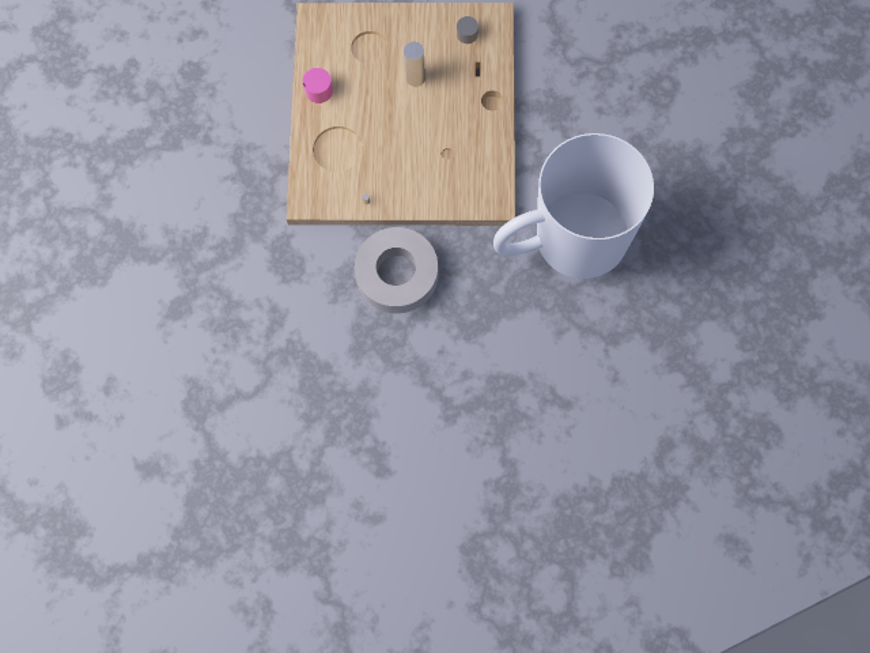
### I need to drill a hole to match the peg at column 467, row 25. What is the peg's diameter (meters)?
Approx. 0.02 meters

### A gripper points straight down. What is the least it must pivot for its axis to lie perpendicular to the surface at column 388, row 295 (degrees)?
Approx. 0 degrees

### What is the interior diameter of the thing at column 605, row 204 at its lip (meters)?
Approx. 0.08 meters

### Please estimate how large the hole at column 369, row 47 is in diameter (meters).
Approx. 0.03 meters

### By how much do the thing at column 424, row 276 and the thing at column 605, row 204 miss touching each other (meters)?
Approx. 0.05 meters

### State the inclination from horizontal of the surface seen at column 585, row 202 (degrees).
Approx. 0 degrees

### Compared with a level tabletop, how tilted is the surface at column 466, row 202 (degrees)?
Approx. 0 degrees

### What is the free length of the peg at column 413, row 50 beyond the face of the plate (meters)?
Approx. 0.04 meters

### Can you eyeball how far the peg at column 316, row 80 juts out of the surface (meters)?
Approx. 0.02 meters

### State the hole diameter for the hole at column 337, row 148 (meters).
Approx. 0.04 meters

